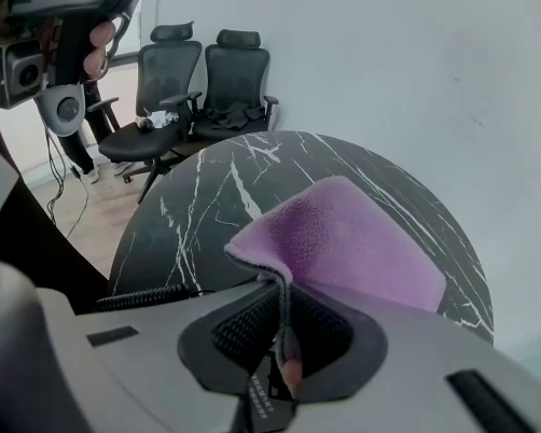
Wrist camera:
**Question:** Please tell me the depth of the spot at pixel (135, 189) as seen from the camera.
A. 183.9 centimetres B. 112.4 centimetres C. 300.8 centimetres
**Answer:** B. 112.4 centimetres

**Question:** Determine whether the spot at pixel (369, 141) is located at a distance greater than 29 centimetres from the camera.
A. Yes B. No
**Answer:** A. Yes

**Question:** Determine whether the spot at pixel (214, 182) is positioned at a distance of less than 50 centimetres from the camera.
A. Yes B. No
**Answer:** A. Yes

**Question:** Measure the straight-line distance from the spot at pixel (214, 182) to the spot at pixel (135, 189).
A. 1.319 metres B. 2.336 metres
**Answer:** A. 1.319 metres

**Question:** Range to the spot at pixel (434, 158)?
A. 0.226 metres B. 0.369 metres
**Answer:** B. 0.369 metres

